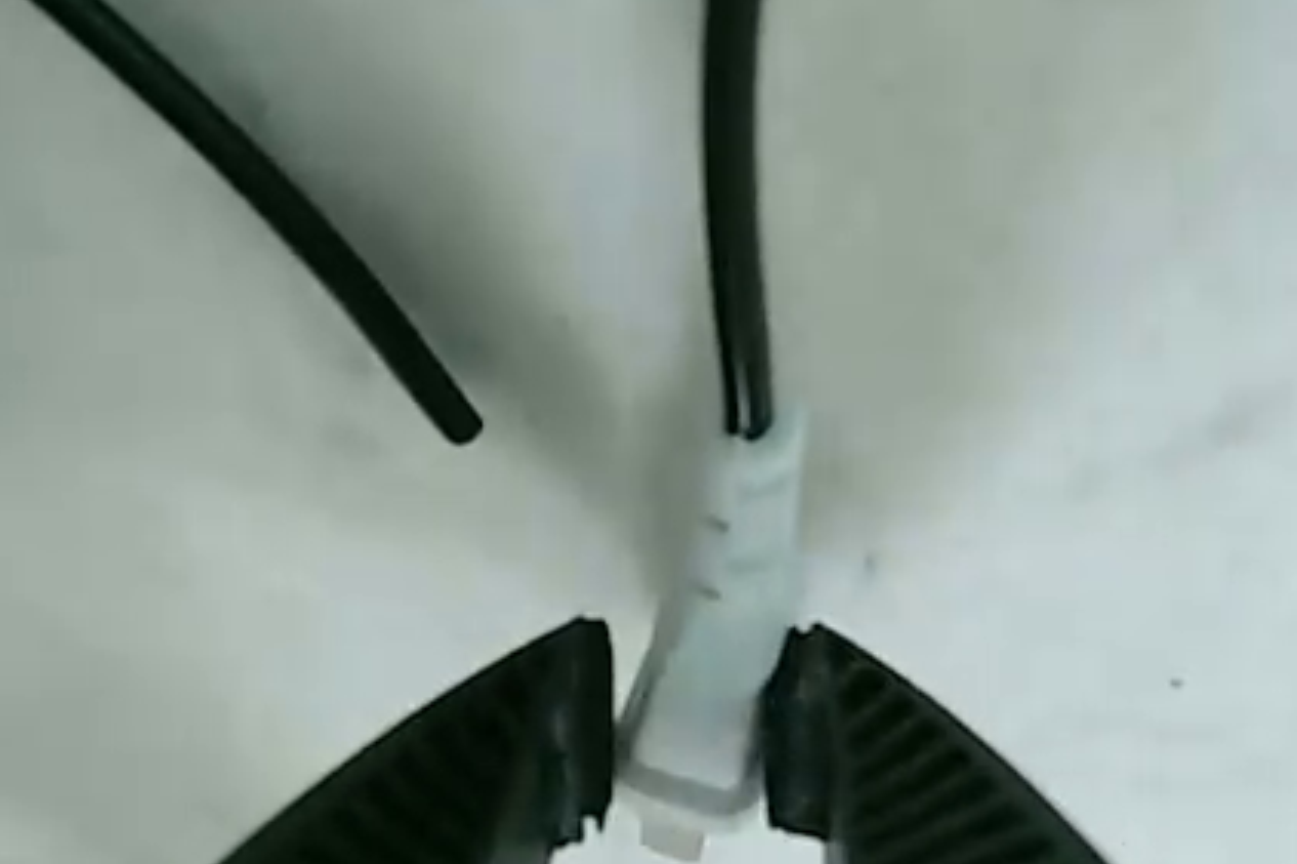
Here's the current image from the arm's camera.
**Width across the small white connector near column 689, row 748, please. I need it in centimetres. A rough figure will do.**
roughly 1 centimetre

**What distance is the small white connector near column 689, row 748 from the camera at in centimetres? A rough figure will do.**
roughly 13 centimetres

